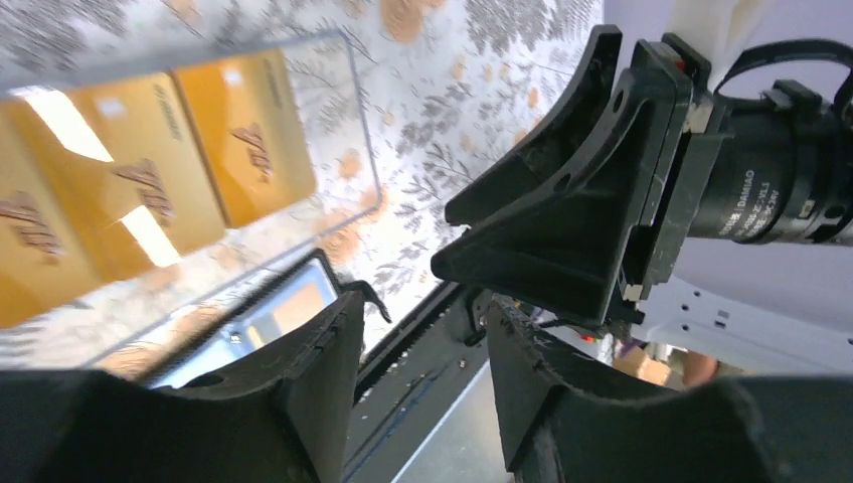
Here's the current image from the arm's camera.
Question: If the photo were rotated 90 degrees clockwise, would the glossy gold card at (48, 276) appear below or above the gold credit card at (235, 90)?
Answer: above

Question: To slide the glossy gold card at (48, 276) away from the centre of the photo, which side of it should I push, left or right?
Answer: right

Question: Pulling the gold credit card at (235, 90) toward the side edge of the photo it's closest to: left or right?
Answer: left

